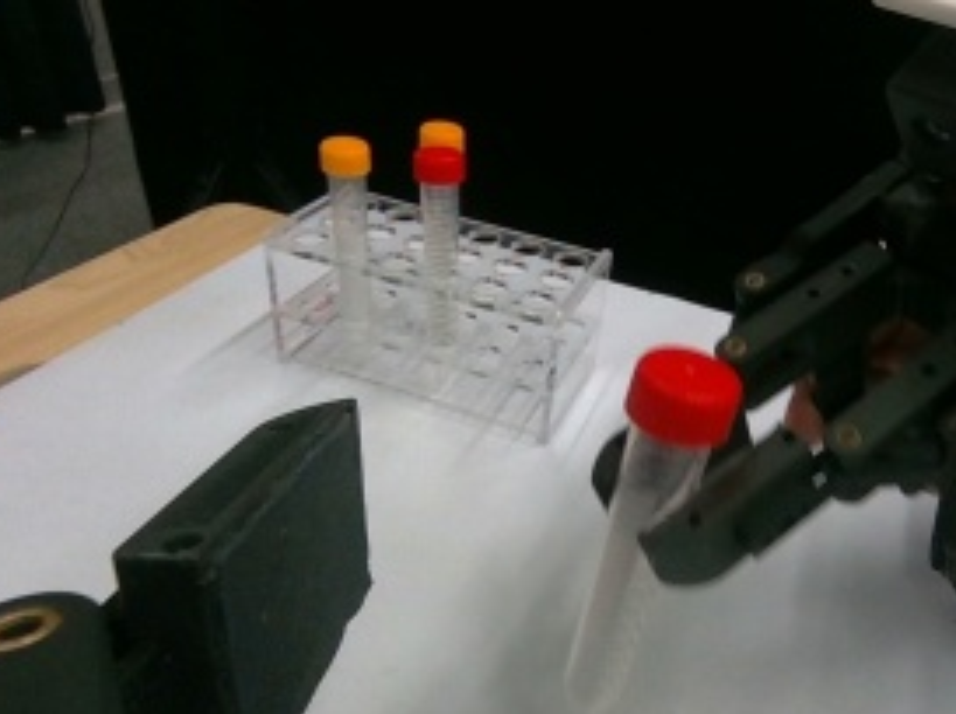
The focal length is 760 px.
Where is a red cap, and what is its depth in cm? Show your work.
Position in the image: (688, 383)
Opposite edges: (635, 381), (734, 414)
Apparent size = √((734 - 635)² + (414 - 381)²) = 104 px
Real size ≈ 2.0 cm
Depth = focal length · real size / apparent size = 760 · 2.0 / 104 = 14.6 cm
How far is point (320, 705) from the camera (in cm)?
25.6
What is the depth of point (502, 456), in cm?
36.7
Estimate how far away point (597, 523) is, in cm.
34.0
